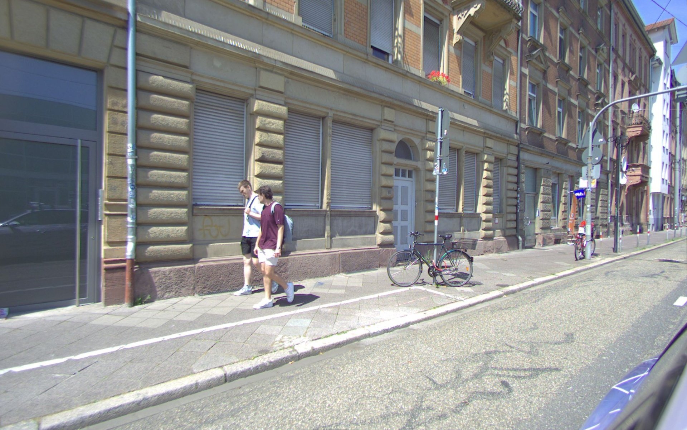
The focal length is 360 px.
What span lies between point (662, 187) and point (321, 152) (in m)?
36.9

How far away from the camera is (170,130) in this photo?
5679 mm

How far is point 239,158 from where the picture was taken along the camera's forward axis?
22.0 ft

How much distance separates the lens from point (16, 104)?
4.68m

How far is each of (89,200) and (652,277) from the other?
11.9 metres

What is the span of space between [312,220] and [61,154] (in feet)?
14.3

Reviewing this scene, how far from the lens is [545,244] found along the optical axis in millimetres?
15413

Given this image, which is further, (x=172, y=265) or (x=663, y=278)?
(x=663, y=278)

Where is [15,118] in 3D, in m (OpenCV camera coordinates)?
(-4.26, -1.17, 4.68)

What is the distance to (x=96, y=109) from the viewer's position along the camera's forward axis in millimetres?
5233

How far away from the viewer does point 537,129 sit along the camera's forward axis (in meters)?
14.9

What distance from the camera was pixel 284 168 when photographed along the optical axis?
712cm

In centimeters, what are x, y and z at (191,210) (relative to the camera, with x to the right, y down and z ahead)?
(-247, -1, 595)

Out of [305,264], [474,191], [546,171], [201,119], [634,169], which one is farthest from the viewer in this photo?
[634,169]

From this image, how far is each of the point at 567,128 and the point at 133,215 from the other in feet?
62.1

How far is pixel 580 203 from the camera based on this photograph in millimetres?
18615

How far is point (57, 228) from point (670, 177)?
44.5 meters

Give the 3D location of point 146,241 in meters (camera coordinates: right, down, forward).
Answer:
(-2.96, 0.45, 5.45)

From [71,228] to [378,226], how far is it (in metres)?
6.11

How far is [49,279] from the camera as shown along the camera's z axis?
4925 mm

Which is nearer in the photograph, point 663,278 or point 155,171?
point 155,171

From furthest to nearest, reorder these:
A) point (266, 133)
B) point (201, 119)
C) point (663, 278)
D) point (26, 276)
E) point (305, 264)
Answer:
point (663, 278)
point (305, 264)
point (266, 133)
point (201, 119)
point (26, 276)
